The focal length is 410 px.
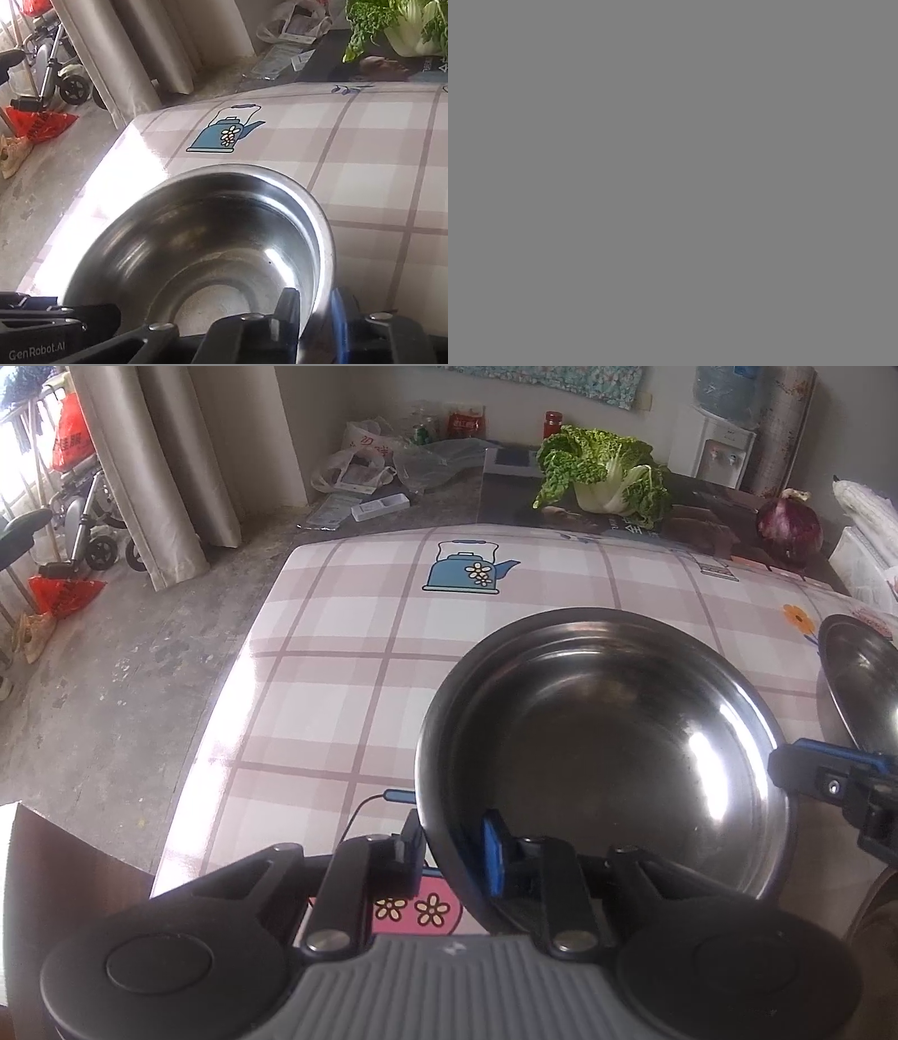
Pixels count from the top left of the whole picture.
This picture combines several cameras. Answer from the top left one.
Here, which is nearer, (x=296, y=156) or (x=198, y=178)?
(x=198, y=178)

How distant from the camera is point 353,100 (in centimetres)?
33.3

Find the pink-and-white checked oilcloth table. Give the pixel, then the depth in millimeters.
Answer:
[395,173], 253 millimeters

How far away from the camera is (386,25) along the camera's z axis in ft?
1.238

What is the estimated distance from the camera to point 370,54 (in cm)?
43.9

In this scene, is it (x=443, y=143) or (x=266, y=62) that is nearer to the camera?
(x=443, y=143)

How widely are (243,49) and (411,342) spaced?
1639 millimetres

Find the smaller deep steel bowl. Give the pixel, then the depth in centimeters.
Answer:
[218, 251], 21.1 centimeters

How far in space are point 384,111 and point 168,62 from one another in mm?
1304

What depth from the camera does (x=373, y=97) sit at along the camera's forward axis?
1.081 feet

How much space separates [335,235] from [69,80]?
2.085 metres

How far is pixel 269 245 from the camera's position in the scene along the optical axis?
19.5cm

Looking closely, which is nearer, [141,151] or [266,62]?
[141,151]

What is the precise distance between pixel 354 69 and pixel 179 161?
0.237 metres

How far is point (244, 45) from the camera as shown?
1.593 m

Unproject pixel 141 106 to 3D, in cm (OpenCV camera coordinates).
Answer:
(-31.8, -28.3, 152.9)

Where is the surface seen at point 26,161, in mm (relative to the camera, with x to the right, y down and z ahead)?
(-1006, -107, 1917)

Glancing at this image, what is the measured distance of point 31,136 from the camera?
1.934 m

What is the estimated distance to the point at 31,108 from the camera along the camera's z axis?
1.514 meters
